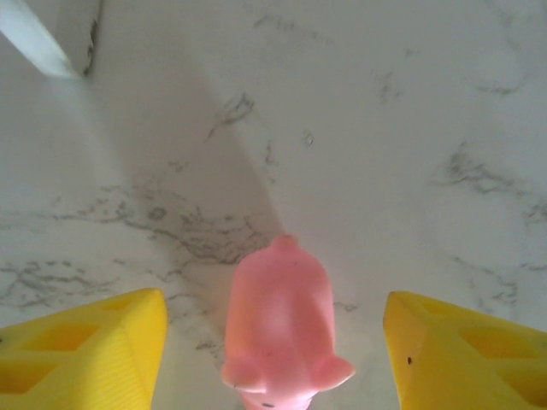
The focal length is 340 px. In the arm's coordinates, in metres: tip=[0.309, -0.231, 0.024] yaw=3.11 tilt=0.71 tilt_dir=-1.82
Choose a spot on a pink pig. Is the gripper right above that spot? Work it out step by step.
Pink pig: at (278, 329)
Spot straight below the gripper: (275, 307)
Gap right in the image: about -0.001 m
Gap up in the image: about -0.004 m
Image right, in the arm's axes = (cos(yaw), sin(yaw)) = (cos(3.11), sin(3.11)) = (-1.000, 0.032)
Image up, in the arm's axes = (-sin(yaw), cos(yaw)) = (-0.032, -1.000)
Move = gap right * image right + gap up * image up = -0.001 * (-1.000, 0.032) + (-0.004) * (-0.032, -1.000) = (0.001, 0.004) m
Goal = tip + move = (0.309, -0.231) + (0.001, 0.004) = (0.310, -0.227) m
Distance to move = sqrt(0.001^2 + 0.004^2) = 0.004 m
Lined up (within 0.02 m)? 0.004 < 0.02, so yes
